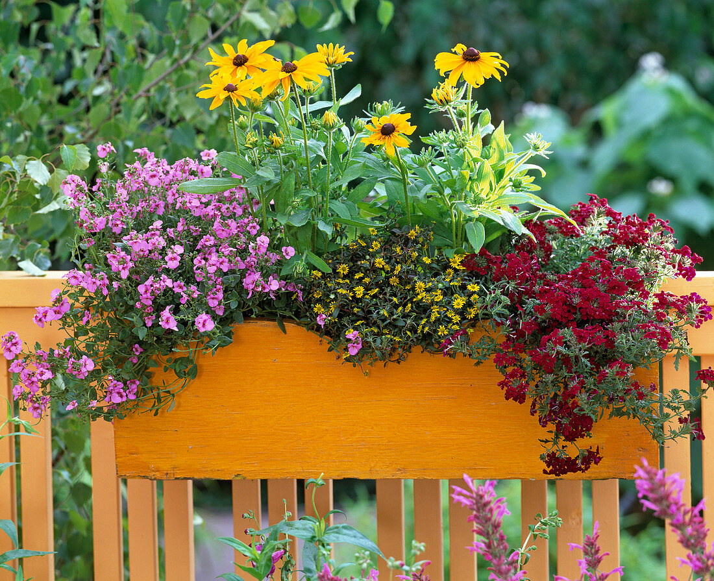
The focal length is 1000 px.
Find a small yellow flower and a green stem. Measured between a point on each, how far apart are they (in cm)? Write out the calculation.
Small yellow flower: pixel (470, 65), depth ≈ 112.1 cm
Green stem: pixel (404, 185), depth ≈ 116.5 cm
Gap in the image plane ≈ 14.9 cm
Depth gap = 116.5 - 112.1 = 4.4 cm
Straight-line distance = sqrt(gap in the image plane^2 + depth gap^2) = sqrt(14.9^2 + 4.4^2) = 15.5 cm
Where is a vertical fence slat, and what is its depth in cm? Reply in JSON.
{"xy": [607, 519], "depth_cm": 128.6}
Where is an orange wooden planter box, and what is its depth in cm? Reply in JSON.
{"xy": [350, 420], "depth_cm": 118.4}
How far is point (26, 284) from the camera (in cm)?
130.0
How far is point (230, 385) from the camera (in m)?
1.191
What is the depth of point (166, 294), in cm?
115.8
